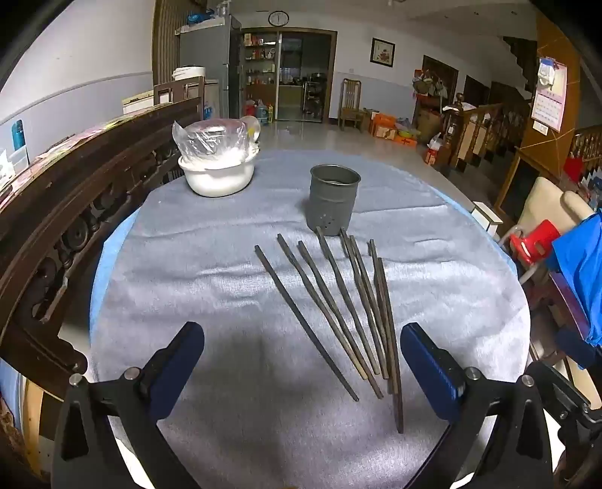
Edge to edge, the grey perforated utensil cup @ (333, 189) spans 7.1 centimetres.
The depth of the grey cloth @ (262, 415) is 18.2 centimetres.
